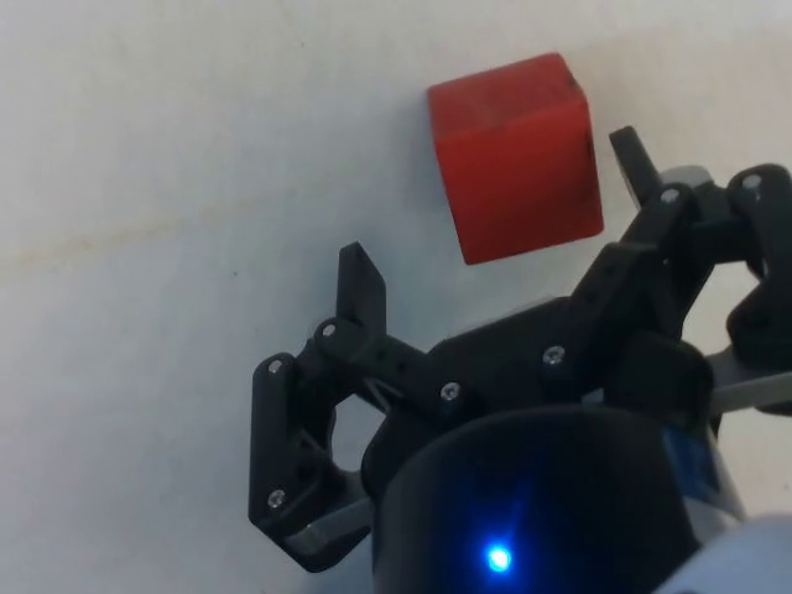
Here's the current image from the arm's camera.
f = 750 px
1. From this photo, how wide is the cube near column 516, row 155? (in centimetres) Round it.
Looks like 5 cm.
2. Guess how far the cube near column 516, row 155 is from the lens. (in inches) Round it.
Close to 9 in.
